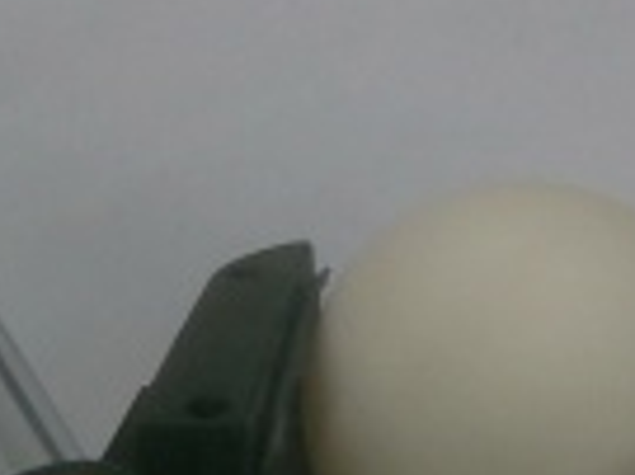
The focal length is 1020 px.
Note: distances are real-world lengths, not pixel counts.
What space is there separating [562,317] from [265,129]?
0.18m

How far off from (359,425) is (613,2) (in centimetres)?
22.3

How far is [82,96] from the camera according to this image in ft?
0.80

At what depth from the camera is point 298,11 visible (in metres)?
0.26

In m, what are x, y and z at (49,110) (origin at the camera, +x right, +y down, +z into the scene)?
(-0.060, -0.029, 0.239)

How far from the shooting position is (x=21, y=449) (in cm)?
20.0

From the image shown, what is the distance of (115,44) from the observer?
250 millimetres

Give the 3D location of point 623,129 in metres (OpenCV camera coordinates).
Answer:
(0.078, -0.027, 0.253)

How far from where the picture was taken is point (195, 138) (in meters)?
0.24

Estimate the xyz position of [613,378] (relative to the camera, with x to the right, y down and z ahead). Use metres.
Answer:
(0.020, 0.009, 0.067)

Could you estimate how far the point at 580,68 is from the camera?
10.30 inches

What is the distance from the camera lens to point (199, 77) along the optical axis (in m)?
0.25

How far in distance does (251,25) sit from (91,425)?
4.24 inches

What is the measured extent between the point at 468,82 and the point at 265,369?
18.7 cm

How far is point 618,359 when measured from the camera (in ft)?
0.22

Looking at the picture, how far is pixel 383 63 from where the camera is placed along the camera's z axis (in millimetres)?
256
